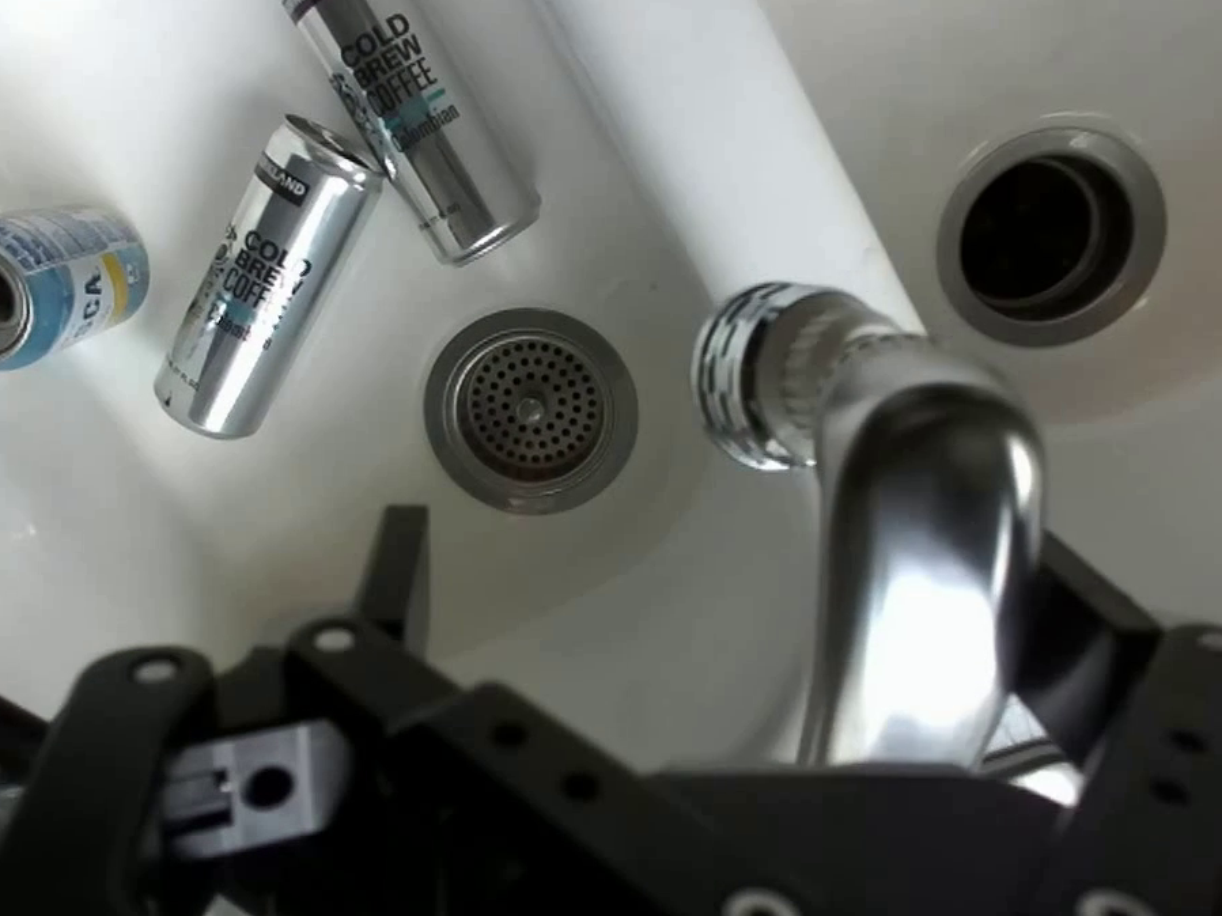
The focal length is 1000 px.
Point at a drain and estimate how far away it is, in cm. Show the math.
Location: (529, 390)
Edges: (424, 411), (636, 411)
Apparent size = 636 − 424 = 212 px
Actual size ≈ 11.4 cm
Depth = focal length × actual size ÷ apparent size = 1000 × 11.4 ÷ 212 = 53.8 cm
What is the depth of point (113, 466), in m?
0.522
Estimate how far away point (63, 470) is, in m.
0.489
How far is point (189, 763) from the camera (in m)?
0.104
